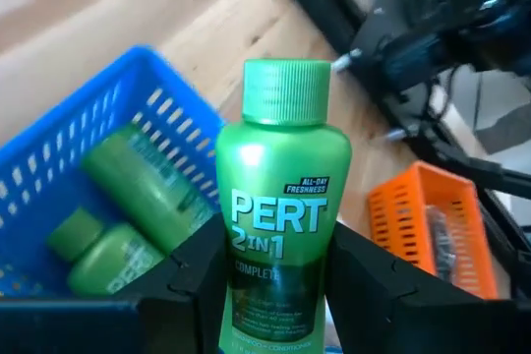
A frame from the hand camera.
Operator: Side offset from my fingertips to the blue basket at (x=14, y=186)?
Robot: Best guess: 93 mm left.
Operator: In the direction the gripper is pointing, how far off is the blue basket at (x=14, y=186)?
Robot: That'd be 11 mm.
